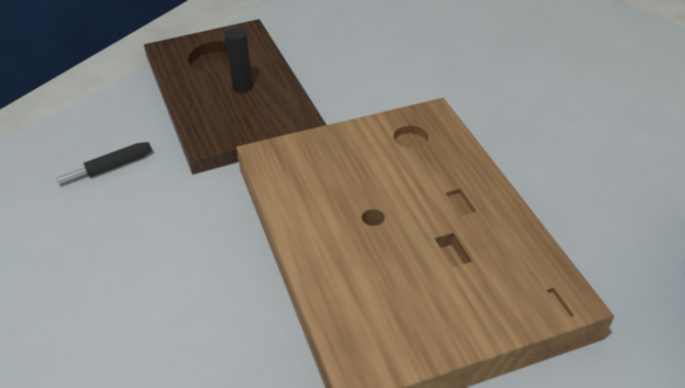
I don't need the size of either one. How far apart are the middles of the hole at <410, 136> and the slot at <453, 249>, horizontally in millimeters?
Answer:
91
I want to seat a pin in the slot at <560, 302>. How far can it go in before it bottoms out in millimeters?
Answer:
3
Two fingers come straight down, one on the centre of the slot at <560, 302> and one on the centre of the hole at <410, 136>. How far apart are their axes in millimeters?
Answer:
139
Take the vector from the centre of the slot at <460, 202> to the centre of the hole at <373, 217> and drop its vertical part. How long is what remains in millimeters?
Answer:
49
